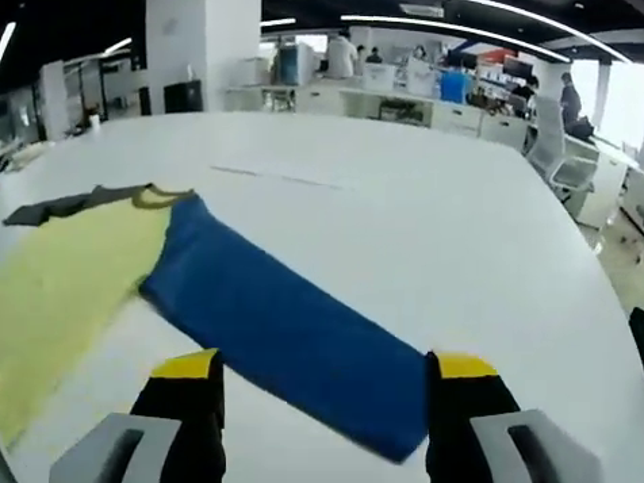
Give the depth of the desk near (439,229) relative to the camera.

Roughly 356 millimetres from the viewpoint.

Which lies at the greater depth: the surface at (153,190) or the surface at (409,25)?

The surface at (409,25), I'd say.

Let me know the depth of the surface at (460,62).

The surface at (460,62) sits about 4373 millimetres away.

